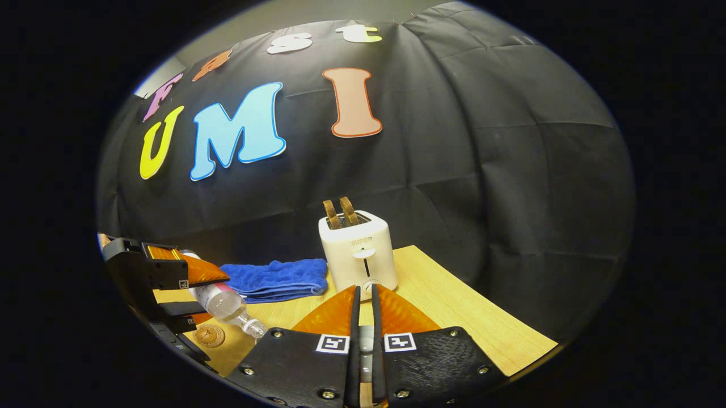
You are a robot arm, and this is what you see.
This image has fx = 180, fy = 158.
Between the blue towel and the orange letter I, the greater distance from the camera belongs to the orange letter I.
